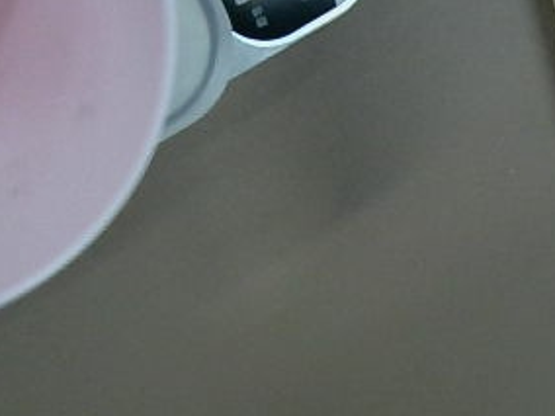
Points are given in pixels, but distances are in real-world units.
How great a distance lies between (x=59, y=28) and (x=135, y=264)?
14.3 centimetres

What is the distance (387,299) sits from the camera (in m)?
0.34

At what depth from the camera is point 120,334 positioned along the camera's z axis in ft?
0.96

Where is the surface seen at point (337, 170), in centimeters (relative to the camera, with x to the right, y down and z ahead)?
(2.0, -1.2, 30.5)

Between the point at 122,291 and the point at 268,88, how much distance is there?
0.253ft

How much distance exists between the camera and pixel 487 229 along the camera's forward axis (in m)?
0.35

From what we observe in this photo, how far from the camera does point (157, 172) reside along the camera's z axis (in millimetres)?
275

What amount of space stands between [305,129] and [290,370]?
0.311ft

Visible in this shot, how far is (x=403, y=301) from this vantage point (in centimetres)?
34.6

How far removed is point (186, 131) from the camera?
274 millimetres

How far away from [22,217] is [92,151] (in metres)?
0.01

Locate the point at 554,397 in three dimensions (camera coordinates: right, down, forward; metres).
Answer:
(0.134, 0.092, 0.423)

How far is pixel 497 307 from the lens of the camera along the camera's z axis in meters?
0.37

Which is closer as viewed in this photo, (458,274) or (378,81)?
(378,81)

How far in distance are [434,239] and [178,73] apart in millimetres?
148

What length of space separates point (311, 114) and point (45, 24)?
14.4 cm

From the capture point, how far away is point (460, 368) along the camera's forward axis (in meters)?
0.38

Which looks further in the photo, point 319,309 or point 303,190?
point 319,309

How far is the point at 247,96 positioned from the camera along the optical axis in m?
0.28

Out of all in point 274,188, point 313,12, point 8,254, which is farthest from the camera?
point 274,188

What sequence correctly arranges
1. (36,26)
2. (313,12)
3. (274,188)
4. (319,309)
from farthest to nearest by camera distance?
1. (319,309)
2. (274,188)
3. (313,12)
4. (36,26)

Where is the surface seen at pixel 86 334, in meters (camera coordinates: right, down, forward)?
(-0.058, 0.040, 0.287)

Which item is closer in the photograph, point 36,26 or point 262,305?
point 36,26
